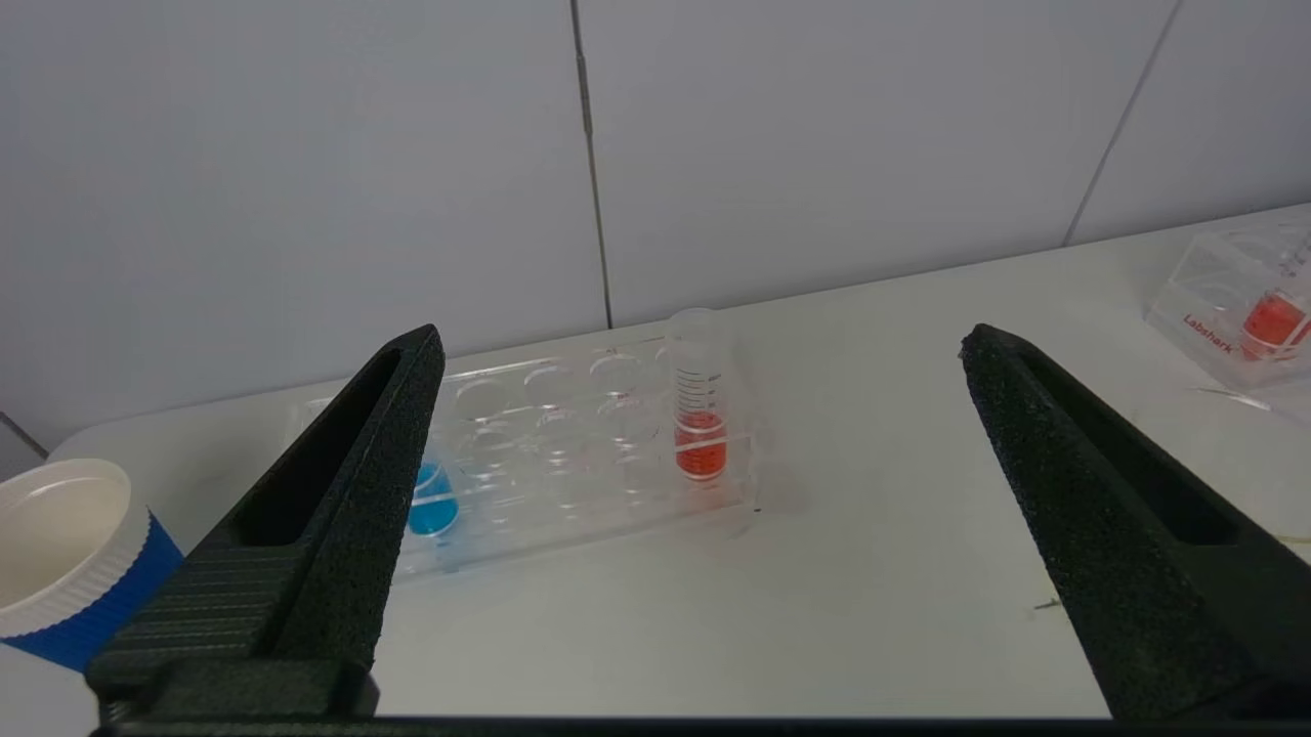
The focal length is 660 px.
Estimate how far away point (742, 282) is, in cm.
51.7
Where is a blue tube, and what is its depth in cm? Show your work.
Location: (431, 503)
Opposite edges: (429, 537), (443, 467)
Span in pixels = √((443 − 429)² + (537 − 467)²) = 71 px
Real span ≈ 3.8 cm
Depth = focal length × real span ÷ span in pixels = 660 × 3.8 ÷ 71 = 35.3 cm
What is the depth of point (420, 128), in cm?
38.2
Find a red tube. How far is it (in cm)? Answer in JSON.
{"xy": [700, 409], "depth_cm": 32.2}
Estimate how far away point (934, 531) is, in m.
0.38
